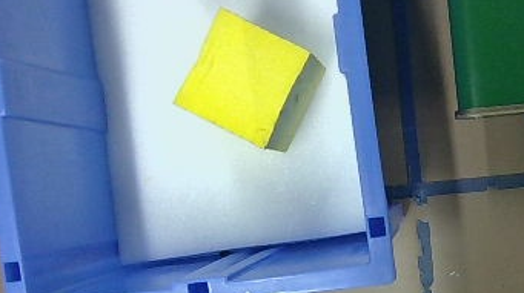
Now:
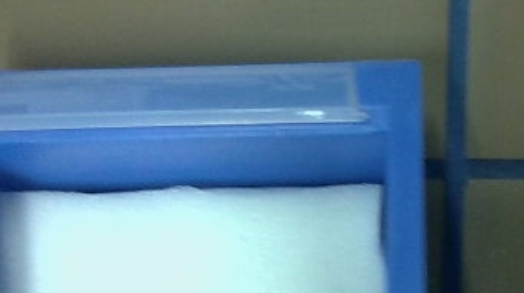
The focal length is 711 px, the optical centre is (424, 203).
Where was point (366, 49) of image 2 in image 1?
out of view
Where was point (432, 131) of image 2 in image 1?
out of view
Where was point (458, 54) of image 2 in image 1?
out of view
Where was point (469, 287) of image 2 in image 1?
out of view
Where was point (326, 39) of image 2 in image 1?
out of view
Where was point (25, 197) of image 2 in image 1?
out of view
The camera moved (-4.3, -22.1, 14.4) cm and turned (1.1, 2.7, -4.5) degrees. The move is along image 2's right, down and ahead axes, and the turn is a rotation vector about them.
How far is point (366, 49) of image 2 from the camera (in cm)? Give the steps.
Same point in image 1: out of view, so can't triangulate
Depth by eye ≈ 33.8 cm
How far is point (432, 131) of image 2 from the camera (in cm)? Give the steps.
Same point in image 1: out of view, so can't triangulate
Depth by eye ≈ 33.9 cm
